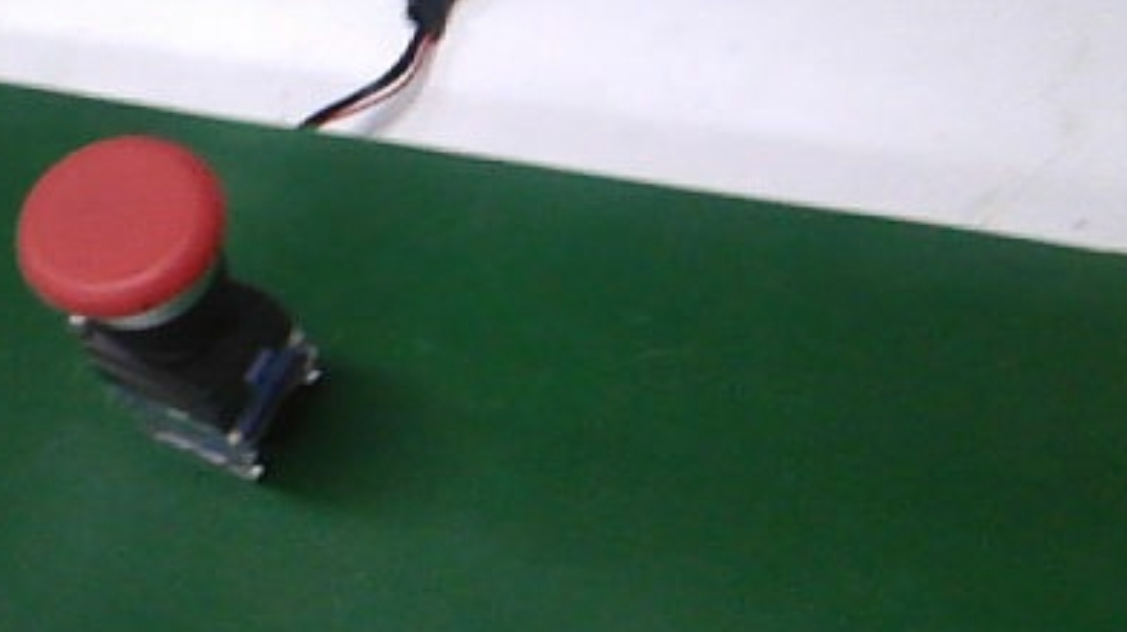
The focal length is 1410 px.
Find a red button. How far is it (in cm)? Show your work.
Position in the image: (125, 219)
Opposite edges: (18, 226), (222, 226)
Apparent size = 222 - 18 = 204 px
Actual size: about 3.4 cm
Depth = focal length * actual size / apparent size = 1410 * 3.4 / 204 = 23.5 cm
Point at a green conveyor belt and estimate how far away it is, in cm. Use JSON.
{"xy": [659, 475], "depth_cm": 29.1}
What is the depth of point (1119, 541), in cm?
26.9
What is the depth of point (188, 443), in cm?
29.8
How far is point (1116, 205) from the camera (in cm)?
37.5
